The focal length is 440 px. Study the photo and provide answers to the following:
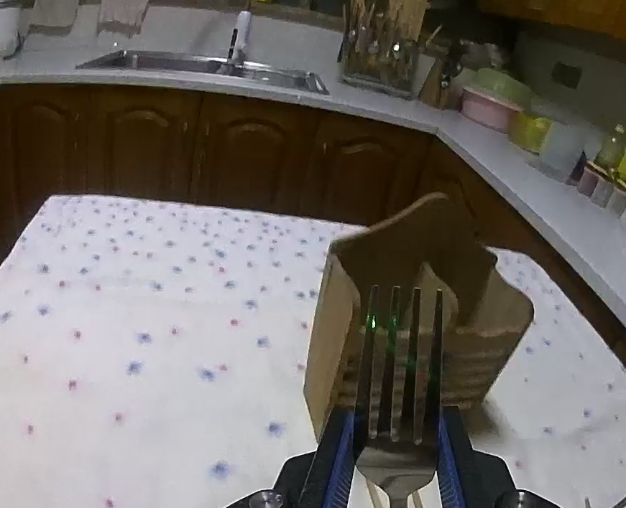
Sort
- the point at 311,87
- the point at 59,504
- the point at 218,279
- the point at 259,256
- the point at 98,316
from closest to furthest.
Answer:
1. the point at 59,504
2. the point at 98,316
3. the point at 218,279
4. the point at 259,256
5. the point at 311,87

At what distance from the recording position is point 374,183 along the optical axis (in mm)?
1397

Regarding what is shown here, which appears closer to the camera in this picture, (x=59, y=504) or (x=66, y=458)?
(x=59, y=504)

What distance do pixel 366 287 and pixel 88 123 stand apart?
1.210 metres

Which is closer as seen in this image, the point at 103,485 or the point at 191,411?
the point at 103,485

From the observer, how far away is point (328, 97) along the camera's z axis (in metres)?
1.279

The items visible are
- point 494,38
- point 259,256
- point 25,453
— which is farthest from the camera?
point 494,38

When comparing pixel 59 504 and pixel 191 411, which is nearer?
pixel 59 504

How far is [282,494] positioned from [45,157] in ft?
4.806

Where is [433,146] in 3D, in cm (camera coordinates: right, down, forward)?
(36.5, -34.6, 133.3)

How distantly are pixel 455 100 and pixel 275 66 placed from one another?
733 millimetres

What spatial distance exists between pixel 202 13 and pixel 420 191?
110.3cm

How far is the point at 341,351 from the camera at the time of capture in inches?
10.66

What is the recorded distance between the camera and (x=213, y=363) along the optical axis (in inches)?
14.63

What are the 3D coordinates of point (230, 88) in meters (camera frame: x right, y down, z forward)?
(-0.245, -0.469, 1.188)

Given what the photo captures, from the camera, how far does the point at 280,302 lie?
18.39 inches

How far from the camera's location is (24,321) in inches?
14.02

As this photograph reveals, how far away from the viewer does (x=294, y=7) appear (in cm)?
155.6

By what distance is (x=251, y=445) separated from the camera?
0.307 m

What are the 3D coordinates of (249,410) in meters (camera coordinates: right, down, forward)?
(-0.053, 0.122, 0.335)

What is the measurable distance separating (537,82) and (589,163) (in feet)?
2.594

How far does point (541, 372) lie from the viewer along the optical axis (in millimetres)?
440

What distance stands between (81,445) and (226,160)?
112.1cm
